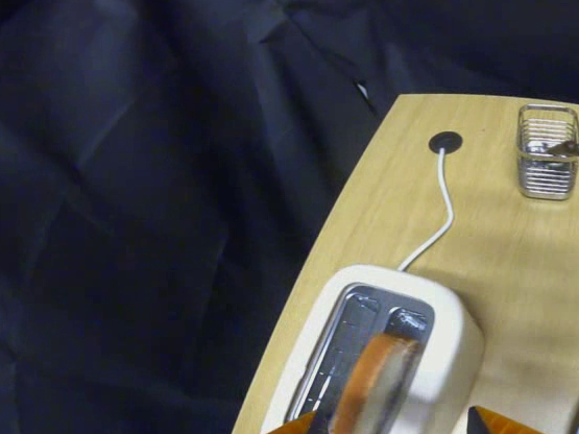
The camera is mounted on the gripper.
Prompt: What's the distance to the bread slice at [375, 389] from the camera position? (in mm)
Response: 169 mm

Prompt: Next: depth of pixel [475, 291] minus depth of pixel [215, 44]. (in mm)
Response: -350 mm

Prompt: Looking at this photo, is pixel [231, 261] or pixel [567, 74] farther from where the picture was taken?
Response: Pixel [231, 261]

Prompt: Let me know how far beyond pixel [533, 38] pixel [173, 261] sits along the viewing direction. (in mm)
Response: 257 mm

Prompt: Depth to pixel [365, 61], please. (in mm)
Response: 807 mm

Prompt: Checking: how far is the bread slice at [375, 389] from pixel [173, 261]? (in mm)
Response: 595 mm

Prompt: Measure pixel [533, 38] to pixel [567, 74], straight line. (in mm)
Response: 108 mm

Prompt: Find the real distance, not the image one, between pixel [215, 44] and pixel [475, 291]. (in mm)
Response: 792 mm

